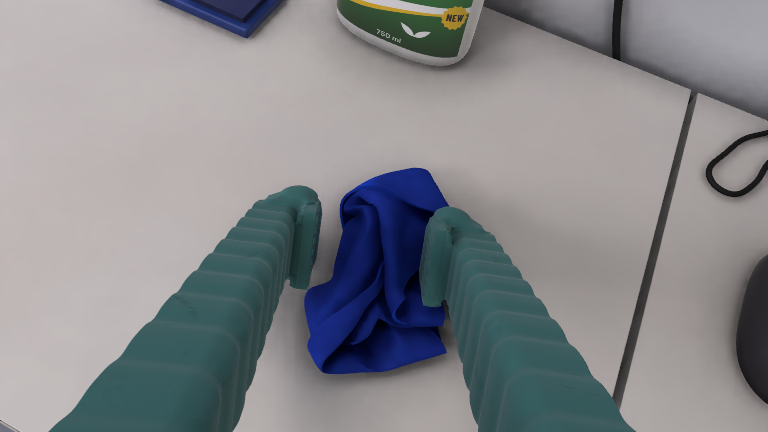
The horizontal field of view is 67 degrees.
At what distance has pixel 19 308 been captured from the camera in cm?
30.0

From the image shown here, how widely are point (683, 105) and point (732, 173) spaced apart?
6.4cm

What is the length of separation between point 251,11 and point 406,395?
0.29 metres

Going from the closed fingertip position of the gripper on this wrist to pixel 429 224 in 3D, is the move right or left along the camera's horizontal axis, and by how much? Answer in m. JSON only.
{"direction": "right", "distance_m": 0.030}

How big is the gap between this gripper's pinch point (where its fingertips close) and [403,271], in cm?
2.3

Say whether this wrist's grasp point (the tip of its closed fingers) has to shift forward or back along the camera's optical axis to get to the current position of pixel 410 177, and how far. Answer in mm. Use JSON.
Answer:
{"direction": "forward", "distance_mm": 22}

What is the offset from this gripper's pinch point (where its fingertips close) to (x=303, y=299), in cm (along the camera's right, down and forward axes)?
(-3.8, 3.2, 1.7)

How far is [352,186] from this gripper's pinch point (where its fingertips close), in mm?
70

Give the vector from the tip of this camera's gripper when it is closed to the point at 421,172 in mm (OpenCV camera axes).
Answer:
(28, -40, 29)

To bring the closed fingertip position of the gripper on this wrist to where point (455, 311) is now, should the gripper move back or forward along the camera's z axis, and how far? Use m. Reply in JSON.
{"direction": "back", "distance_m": 0.072}

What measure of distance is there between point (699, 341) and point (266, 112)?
30.1 centimetres

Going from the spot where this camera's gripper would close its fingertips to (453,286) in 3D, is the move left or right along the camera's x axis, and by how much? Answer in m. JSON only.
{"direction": "right", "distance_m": 0.037}

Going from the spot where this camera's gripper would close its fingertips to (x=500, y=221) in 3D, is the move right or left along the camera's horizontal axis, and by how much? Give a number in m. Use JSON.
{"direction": "right", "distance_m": 0.080}

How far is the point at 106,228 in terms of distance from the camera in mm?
329

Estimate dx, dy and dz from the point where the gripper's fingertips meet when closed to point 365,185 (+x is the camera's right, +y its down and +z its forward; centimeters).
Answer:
(-0.3, -3.1, 0.8)

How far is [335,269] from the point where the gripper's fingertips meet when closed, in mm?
29

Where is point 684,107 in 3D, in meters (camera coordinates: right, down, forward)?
(0.225, -0.081, 0.433)

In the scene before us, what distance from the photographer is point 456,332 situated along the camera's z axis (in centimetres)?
22.3

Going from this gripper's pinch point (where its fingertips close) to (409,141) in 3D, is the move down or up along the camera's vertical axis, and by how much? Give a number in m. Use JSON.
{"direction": "up", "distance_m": 0.065}

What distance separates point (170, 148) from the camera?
1.191 feet
